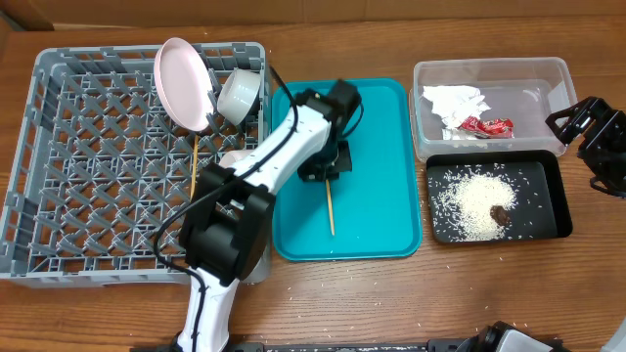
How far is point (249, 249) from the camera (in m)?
0.511
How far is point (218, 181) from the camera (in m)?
0.508
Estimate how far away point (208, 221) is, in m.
0.522
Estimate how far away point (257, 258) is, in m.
0.560
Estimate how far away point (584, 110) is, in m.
0.555
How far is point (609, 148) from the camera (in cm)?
54.6
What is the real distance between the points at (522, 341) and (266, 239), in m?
0.383
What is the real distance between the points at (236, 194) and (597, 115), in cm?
46.1
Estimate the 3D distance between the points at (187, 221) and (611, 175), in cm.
53.1
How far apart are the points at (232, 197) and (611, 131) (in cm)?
47.2
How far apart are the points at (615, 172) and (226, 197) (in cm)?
47.8
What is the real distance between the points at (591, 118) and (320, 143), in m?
0.349
